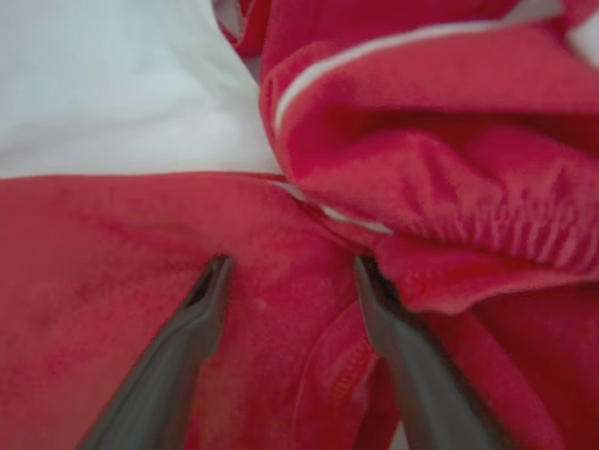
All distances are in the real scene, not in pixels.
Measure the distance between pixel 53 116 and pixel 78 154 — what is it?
0.058ft

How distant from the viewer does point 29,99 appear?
0.355 feet

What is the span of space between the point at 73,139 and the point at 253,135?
0.222 ft

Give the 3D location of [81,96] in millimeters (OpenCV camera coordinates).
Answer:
(-82, -49, 111)

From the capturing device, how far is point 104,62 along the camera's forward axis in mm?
112

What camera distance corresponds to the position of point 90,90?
11.2 cm

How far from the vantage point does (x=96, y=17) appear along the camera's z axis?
0.363 feet

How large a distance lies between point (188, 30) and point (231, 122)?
0.121 ft

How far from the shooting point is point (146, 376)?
61mm

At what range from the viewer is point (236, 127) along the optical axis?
0.372ft

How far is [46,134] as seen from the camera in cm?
10.9

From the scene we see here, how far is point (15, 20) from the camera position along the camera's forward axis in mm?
105

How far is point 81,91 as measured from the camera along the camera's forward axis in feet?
0.366

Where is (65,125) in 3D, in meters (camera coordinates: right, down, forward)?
(-0.088, -0.038, 0.110)

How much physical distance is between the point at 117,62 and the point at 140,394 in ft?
0.383

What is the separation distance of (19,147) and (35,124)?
11 mm

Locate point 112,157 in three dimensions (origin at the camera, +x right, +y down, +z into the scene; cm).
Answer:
(-7.0, -2.5, 11.1)

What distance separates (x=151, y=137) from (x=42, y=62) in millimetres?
50
